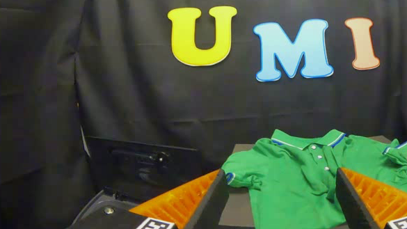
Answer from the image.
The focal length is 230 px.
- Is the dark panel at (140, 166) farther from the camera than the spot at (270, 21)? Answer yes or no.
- No
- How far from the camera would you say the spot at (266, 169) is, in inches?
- Depth: 15.4 in.
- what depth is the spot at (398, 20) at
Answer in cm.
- 76.5 cm, roughly.
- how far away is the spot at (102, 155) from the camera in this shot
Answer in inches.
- I'd say 24.8 in.
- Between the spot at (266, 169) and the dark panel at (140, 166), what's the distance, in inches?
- Somewhere around 14.1 in.
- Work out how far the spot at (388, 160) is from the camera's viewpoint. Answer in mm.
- The depth is 305 mm.
